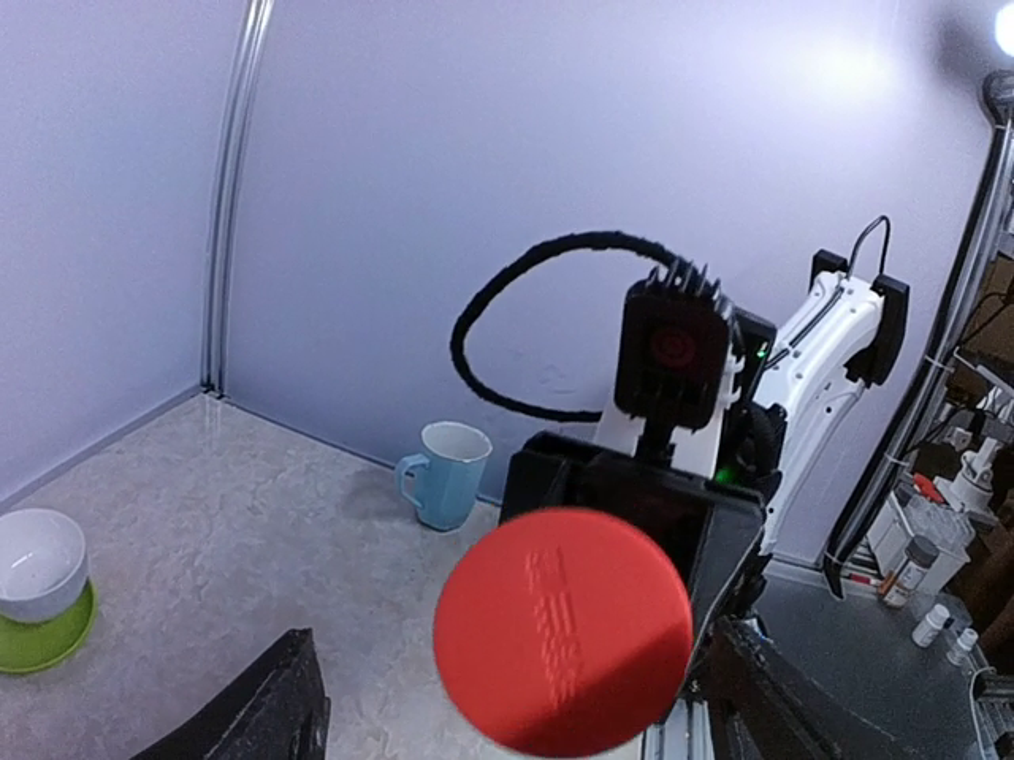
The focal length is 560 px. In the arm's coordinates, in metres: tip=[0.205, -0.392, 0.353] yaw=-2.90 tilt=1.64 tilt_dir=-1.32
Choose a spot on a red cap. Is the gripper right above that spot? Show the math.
Red cap: pixel (564, 624)
Where the gripper would land: (506, 681)
Gap right in the picture ≈ 0.010 m
Gap up in the picture ≈ 0.008 m
Picture right, in the arm's axes = (cos(yaw), sin(yaw)) = (cos(-2.90), sin(-2.90)) = (-0.971, -0.239)
Picture up, in the arm's axes = (-sin(yaw), cos(yaw)) = (0.239, -0.971)
Move = gap right × picture right + gap up × picture up = 0.010 × (-0.971, -0.239) + 0.008 × (0.239, -0.971) = (-0.008, -0.010) m
New position = tip + move = (0.205, -0.392) + (-0.008, -0.010) = (0.197, -0.402) m
Distance to move = √((-0.008)² + (-0.010)²) = 0.013 m
Lined up (within 0.02 m)? 0.013 < 0.02, so yes
